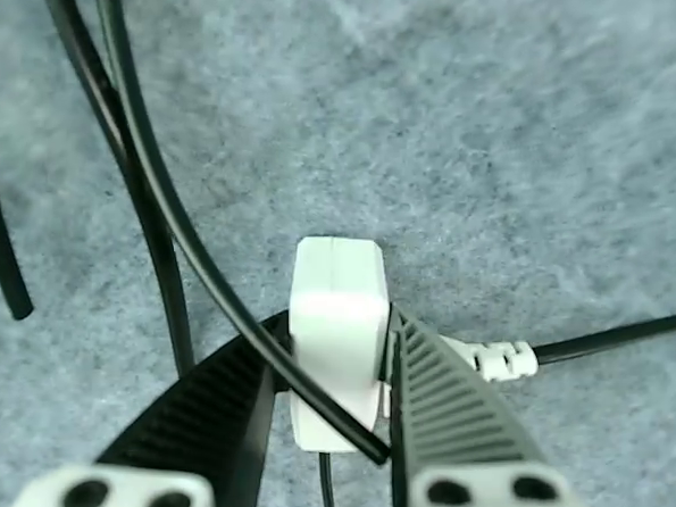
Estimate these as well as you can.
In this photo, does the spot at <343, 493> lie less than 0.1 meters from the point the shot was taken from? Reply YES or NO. NO
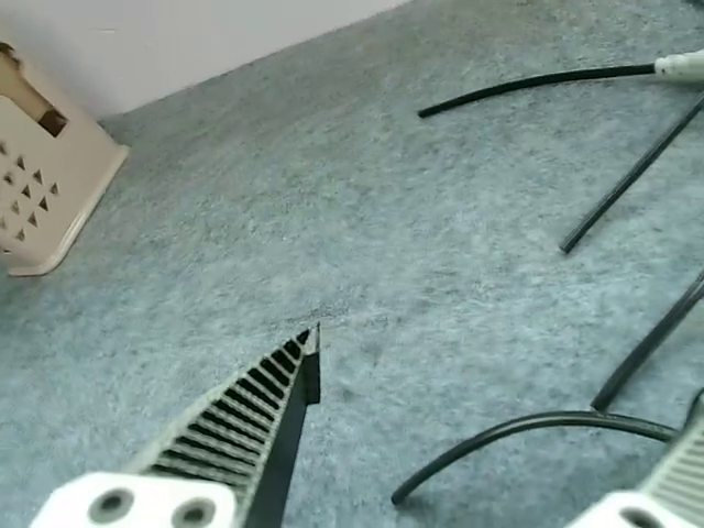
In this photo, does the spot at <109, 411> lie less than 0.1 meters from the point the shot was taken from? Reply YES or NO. NO
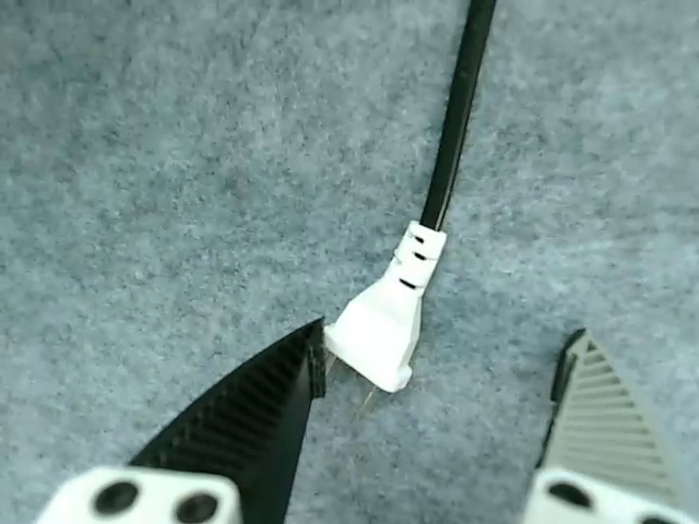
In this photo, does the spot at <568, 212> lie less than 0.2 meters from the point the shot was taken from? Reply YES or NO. YES
